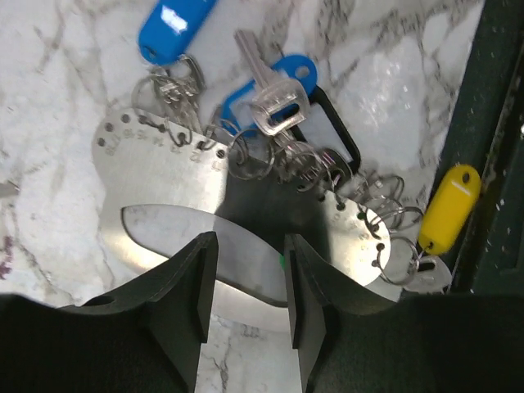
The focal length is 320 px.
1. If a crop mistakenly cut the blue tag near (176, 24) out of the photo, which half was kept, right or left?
right
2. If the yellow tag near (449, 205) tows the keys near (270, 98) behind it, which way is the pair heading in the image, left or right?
right
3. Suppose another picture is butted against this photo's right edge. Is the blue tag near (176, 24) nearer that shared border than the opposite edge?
no
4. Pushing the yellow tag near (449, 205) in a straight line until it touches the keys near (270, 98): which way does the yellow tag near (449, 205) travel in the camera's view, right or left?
left
